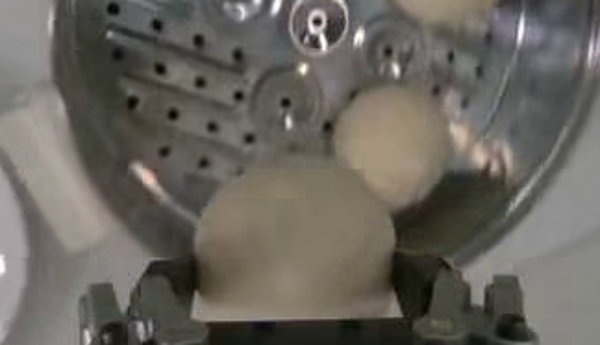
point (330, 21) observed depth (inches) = 14
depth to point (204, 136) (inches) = 14
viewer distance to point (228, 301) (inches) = 9
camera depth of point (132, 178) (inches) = 14
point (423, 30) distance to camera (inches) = 15
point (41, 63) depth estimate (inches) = 18
